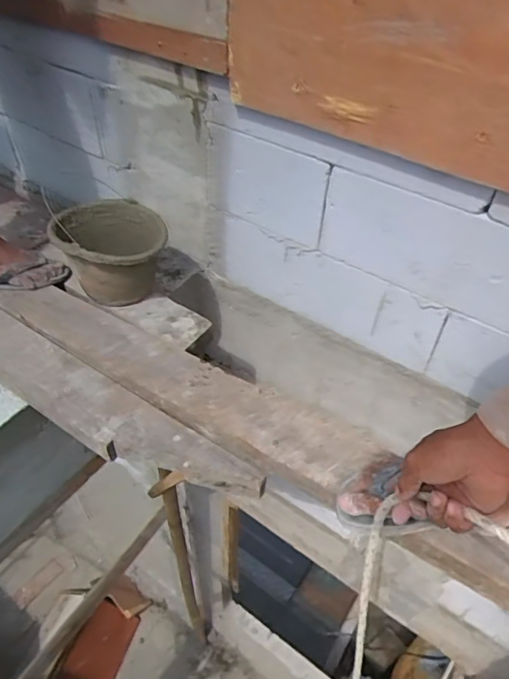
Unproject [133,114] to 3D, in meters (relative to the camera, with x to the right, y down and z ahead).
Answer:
(-0.262, -0.487, 1.124)

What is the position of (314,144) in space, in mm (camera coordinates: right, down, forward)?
(105, -341, 910)

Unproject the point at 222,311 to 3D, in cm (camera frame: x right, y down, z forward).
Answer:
(-8.3, -7.2, 133.2)

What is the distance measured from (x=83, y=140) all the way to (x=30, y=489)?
2.692 ft

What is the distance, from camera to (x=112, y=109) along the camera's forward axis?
1.136 m

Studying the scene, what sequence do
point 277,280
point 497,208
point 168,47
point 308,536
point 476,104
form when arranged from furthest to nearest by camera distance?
point 308,536, point 277,280, point 168,47, point 497,208, point 476,104

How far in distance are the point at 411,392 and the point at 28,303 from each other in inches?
33.35

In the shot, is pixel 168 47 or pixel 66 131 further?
pixel 66 131

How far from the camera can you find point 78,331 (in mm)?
1041

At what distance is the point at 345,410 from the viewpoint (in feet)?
4.315

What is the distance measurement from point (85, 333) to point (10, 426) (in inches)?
9.67

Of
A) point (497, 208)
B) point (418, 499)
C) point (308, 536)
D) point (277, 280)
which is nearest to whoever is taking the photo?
point (418, 499)

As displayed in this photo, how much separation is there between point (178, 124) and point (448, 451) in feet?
2.903

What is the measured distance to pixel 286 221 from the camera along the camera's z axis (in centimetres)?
106.6

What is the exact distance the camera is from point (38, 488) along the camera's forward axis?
117.7 centimetres

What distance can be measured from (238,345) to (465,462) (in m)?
0.973

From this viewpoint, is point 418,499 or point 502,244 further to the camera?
point 502,244

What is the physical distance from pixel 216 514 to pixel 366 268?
5.272ft

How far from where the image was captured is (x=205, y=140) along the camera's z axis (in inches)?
41.89

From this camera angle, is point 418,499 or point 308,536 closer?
point 418,499

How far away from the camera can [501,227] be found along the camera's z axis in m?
0.828

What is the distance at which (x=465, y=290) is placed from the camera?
0.927 m

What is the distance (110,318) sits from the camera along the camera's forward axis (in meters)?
1.074
